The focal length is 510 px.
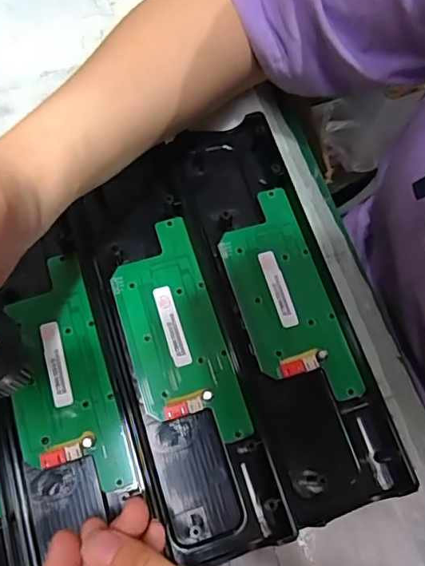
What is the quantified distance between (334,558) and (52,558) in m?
0.148

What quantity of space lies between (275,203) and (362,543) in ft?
0.665

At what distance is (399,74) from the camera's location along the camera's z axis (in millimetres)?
292

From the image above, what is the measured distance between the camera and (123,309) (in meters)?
0.302

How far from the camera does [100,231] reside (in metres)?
0.313

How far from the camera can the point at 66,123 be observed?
0.687 ft

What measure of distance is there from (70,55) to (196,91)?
0.149 meters

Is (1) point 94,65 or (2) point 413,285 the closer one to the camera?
(1) point 94,65

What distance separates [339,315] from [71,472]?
177 mm

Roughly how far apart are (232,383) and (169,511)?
0.247ft

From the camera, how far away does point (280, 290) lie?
30.6 cm

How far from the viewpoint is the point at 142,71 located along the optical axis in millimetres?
248

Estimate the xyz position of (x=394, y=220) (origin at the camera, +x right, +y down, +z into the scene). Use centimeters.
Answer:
(11.2, -3.9, 31.5)

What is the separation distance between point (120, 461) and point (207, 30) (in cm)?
23.9

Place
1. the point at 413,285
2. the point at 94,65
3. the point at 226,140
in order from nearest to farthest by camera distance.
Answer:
1. the point at 94,65
2. the point at 413,285
3. the point at 226,140

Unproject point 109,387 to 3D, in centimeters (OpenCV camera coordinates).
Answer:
(-5.8, 5.9, 28.6)

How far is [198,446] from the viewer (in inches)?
11.16

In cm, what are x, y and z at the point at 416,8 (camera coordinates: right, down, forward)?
(10.0, -13.4, 24.8)

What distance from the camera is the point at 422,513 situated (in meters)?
0.279

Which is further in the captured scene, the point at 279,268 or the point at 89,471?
the point at 279,268

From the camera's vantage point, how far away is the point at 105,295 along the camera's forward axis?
0.310 metres

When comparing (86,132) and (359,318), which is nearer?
(86,132)

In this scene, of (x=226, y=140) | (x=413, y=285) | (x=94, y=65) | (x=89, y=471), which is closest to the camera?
(x=94, y=65)
